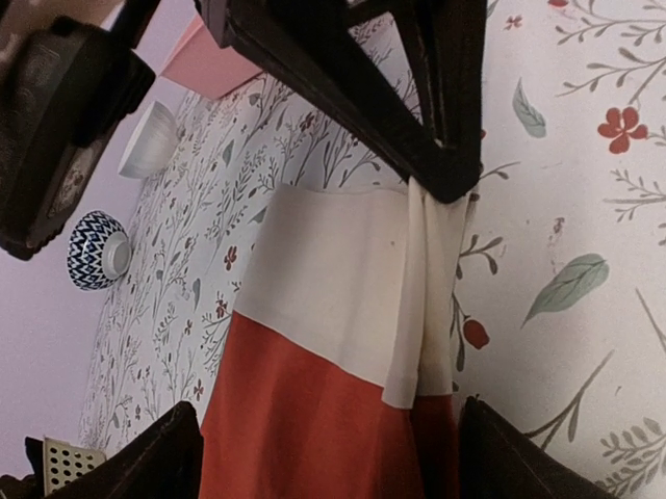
| the cloth at <329, 405> ahead of fingertips along the approach axis | 1 inch |
